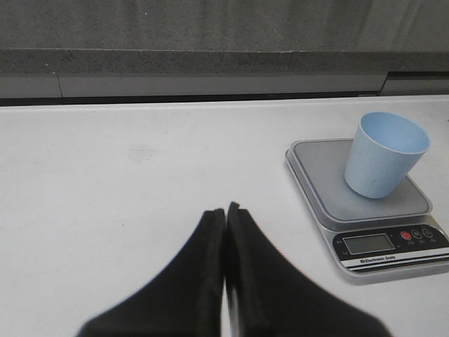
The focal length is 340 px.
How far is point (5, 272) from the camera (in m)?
0.332
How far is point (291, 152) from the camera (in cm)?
46.7
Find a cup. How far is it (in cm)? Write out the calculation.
Location: (372, 175)
Endpoints: (350, 187), (407, 118)
Size in pixels = √((407 - 350)² + (187 - 118)²) = 89 px
Physical size ≈ 10.0 cm
Depth = focal length · physical size / size in pixels = 340 · 10.0 / 89 = 38.2 cm
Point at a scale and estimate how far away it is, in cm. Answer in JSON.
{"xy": [384, 239], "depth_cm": 39.1}
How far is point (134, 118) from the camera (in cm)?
53.9
